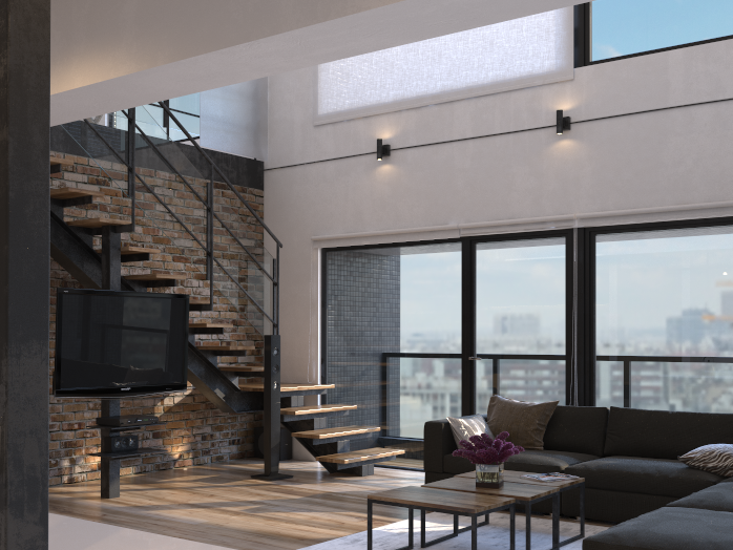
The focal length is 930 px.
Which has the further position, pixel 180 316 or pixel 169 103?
pixel 169 103

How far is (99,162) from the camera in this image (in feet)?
21.4

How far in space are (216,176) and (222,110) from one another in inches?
24.5

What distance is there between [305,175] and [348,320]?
1485mm

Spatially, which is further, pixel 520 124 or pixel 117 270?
pixel 520 124

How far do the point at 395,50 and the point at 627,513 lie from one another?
4639 millimetres

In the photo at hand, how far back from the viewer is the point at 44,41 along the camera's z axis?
190 cm

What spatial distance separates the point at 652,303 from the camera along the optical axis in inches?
279

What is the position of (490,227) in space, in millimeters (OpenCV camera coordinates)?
(1032, -393, 7833)

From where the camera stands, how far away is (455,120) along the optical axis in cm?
811

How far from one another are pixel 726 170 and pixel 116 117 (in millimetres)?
4358

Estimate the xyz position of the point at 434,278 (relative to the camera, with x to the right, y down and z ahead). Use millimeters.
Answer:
(592, 35, 8213)

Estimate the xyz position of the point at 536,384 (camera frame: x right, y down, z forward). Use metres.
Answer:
(1.38, 0.90, 7.61)

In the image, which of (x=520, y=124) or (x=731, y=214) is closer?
(x=731, y=214)

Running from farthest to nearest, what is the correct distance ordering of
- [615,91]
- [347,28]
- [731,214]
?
[615,91] → [731,214] → [347,28]

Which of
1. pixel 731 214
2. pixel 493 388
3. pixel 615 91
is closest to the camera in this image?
pixel 731 214

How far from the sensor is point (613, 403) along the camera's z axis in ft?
23.7

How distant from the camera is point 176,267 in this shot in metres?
8.37

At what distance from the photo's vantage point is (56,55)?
399 cm

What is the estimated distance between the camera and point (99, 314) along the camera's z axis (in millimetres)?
6477

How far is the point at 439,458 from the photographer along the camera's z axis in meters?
6.59

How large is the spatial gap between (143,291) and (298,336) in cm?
205

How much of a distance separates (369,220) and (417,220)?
52 cm
